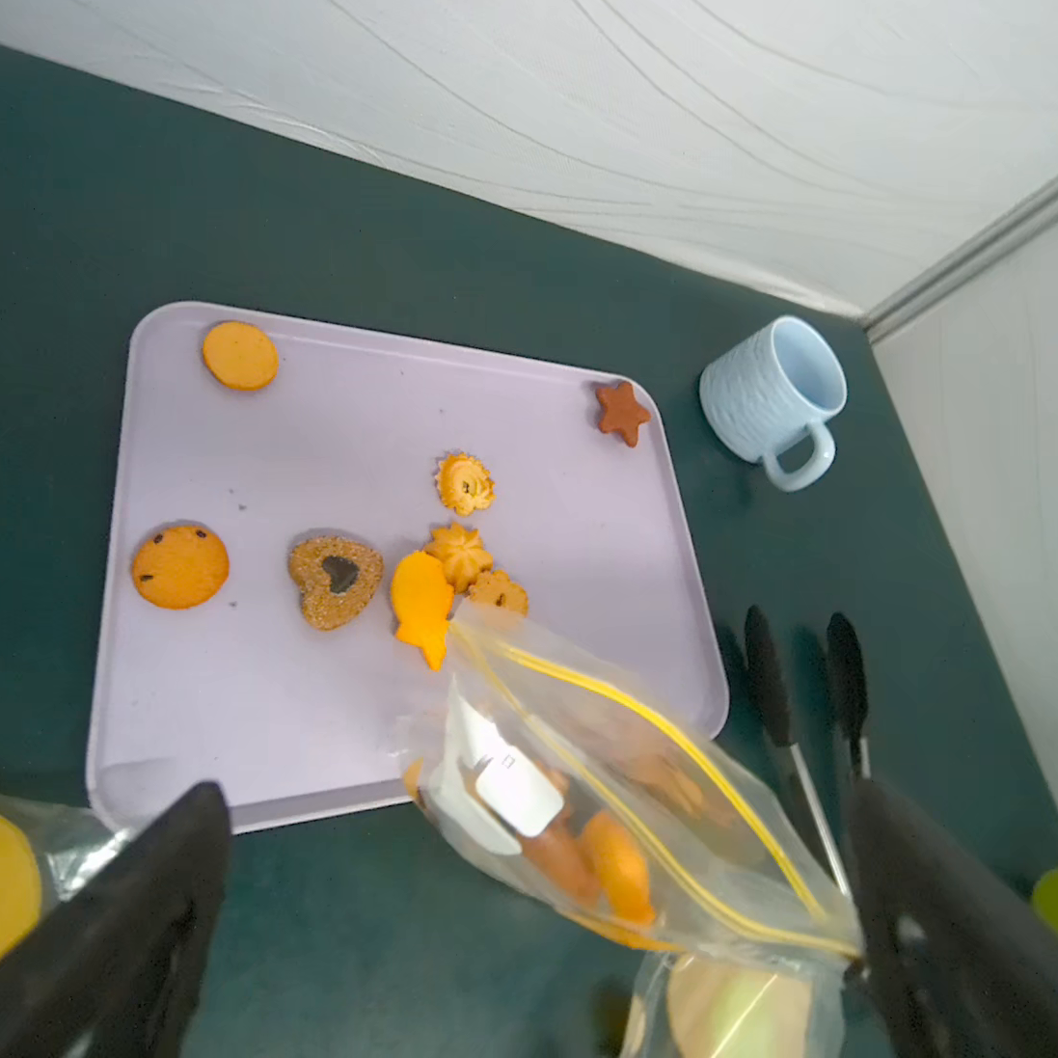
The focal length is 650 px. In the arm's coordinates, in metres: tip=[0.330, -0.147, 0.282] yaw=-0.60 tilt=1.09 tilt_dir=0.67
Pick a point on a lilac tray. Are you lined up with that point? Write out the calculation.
Lilac tray: at (274, 703)
Going straight down, the gripper lands at: (252, 859)
Gap right in the image ≈ -0.002 m
Gap up in the image ≈ 0.064 m
Image right, in the arm's axes = (cos(yaw), sin(yaw)) = (cos(-0.60), sin(-0.60)) = (0.825, -0.565)
Image up, in the arm's axes = (-sin(yaw), cos(yaw)) = (0.565, 0.825)
Move = gap right × image right + gap up × image up = -0.002 × (0.825, -0.565) + 0.064 × (0.565, 0.825) = (0.035, 0.054) m
Goal = tip + move = (0.330, -0.147) + (0.035, 0.054) = (0.365, -0.093) m
Length of the move = √(0.035² + 0.054²) = 0.064 m
Lined up (within 0.02 m)? 0.064 ≥ 0.02, so no
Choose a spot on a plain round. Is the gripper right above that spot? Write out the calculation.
Plain round: at (240, 356)
Going straight down, the gripper lands at: (252, 859)
Gap right in the image ≈ -0.058 m
Gap up in the image ≈ 0.240 m
Image right, in the arm's axes = (cos(yaw), sin(yaw)) = (cos(-0.60), sin(-0.60)) = (0.825, -0.565)
Image up, in the arm's axes = (-sin(yaw), cos(yaw)) = (0.565, 0.825)
Move = gap right × image right + gap up × image up = -0.058 × (0.825, -0.565) + 0.240 × (0.565, 0.825) = (0.088, 0.231) m
Goal = tip + move = (0.330, -0.147) + (0.088, 0.231) = (0.418, 0.084) m
Length of the move = √(0.088² + 0.231²) = 0.247 m
Lined up (within 0.02 m)? 0.247 ≥ 0.02, so no
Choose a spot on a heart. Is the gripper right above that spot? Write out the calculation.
Heart: at (337, 578)
Going straight down, the gripper lands at: (252, 859)
Gap right in the image ≈ 0.017 m
Gap up in the image ≈ 0.126 m
Image right, in the arm's axes = (cos(yaw), sin(yaw)) = (cos(-0.60), sin(-0.60)) = (0.825, -0.565)
Image up, in the arm's axes = (-sin(yaw), cos(yaw)) = (0.565, 0.825)
Move = gap right × image right + gap up × image up = 0.017 × (0.825, -0.565) + 0.126 × (0.565, 0.825) = (0.085, 0.094) m
Goal = tip + move = (0.330, -0.147) + (0.085, 0.094) = (0.415, -0.053) m
Length of the move = √(0.085² + 0.094²) = 0.127 m
Lined up (within 0.02 m)? 0.127 ≥ 0.02, so no
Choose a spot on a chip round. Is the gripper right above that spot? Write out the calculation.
Chip round: at (177, 568)
Going straight down, the gripper lands at: (252, 859)
Gap right in the image ≈ -0.059 m
Gap up in the image ≈ 0.117 m
Image right, in the arm's axes = (cos(yaw), sin(yaw)) = (cos(-0.60), sin(-0.60)) = (0.825, -0.565)
Image up, in the arm's axes = (-sin(yaw), cos(yaw)) = (0.565, 0.825)
Move = gap right × image right + gap up × image up = -0.059 × (0.825, -0.565) + 0.117 × (0.565, 0.825) = (0.017, 0.130) m
Goal = tip + move = (0.330, -0.147) + (0.017, 0.130) = (0.347, -0.017) m
Length of the move = √(0.017² + 0.130²) = 0.131 m
Lined up (within 0.02 m)? 0.131 ≥ 0.02, so no
